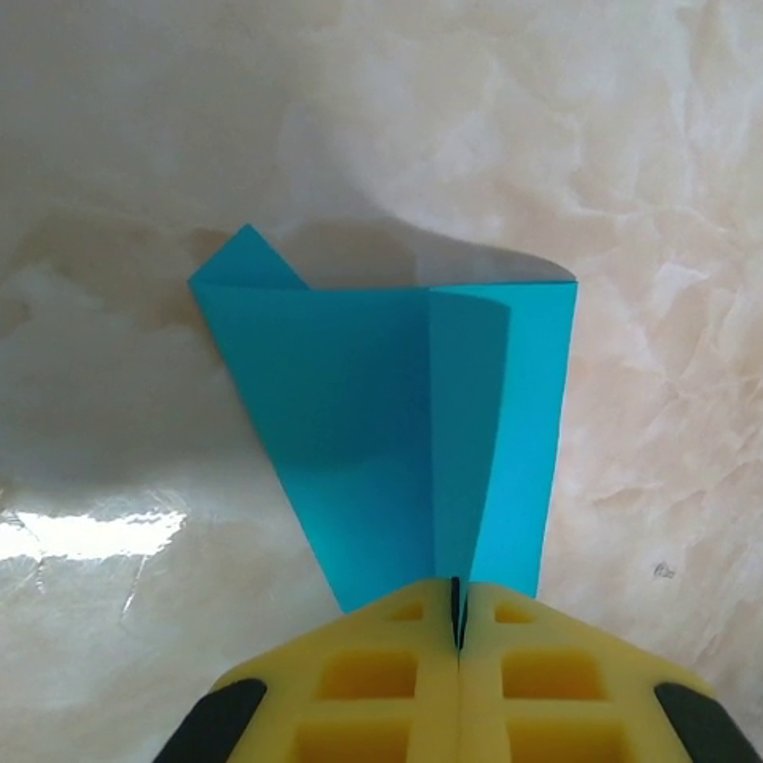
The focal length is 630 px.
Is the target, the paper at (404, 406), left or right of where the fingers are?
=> Left!
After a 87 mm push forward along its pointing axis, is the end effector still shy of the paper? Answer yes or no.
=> no
